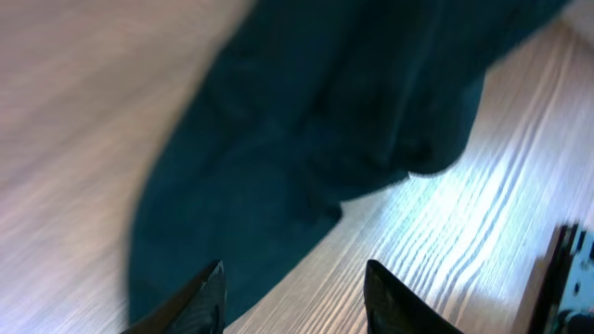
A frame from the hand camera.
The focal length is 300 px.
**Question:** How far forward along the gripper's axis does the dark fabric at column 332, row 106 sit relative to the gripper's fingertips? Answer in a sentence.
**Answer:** In the gripper's forward direction, the gap from the tips to the dark fabric at column 332, row 106 measures 268 millimeters.

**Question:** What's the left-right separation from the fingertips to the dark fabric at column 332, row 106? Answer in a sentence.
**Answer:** The TCP must translate sideways to align with the dark fabric at column 332, row 106, by 40 millimeters to the right.

